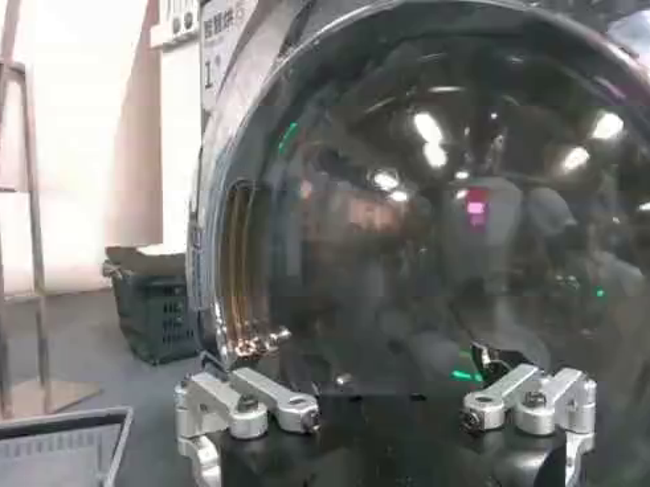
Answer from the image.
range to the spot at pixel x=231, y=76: 45.8 cm
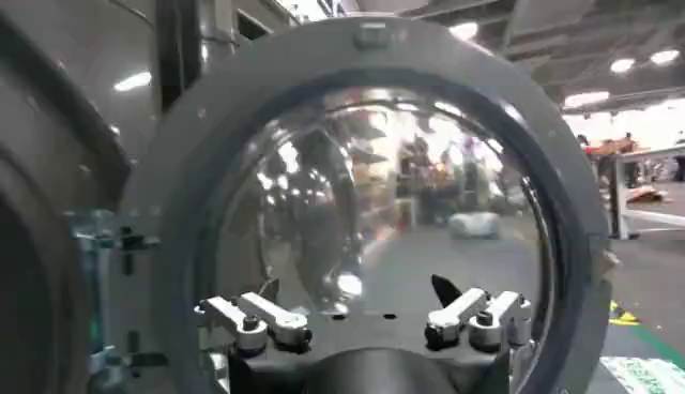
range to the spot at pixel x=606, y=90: 751.7 cm
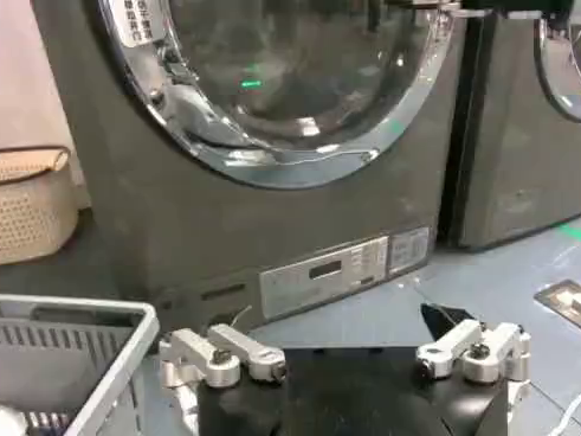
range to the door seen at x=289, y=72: 64.2 cm
